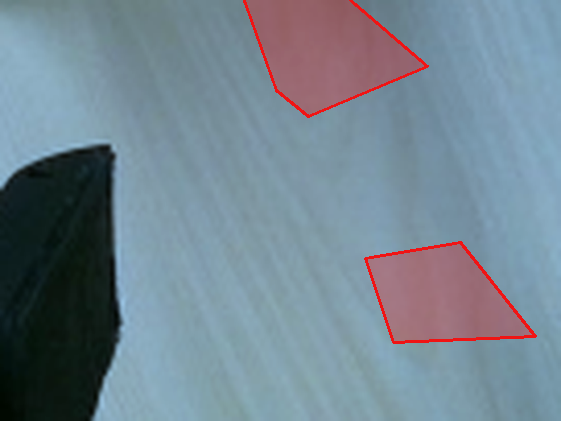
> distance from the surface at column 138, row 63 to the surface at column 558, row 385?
My estimate is 14.6 cm.
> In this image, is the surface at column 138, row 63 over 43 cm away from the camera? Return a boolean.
false
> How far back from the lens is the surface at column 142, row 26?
Looks like 24.4 cm.
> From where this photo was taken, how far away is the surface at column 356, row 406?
Close to 25.2 cm.
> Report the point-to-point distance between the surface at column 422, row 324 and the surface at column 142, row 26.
Estimated: 11.3 cm.
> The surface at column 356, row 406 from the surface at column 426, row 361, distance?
Roughly 2.3 cm in a straight line.
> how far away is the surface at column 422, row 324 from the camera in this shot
It's roughly 25.1 cm from the lens.
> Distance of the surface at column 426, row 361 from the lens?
That's 25.2 cm.
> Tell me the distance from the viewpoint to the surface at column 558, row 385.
I'd say 25.4 cm.
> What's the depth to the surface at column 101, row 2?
I'd estimate 24.3 cm.
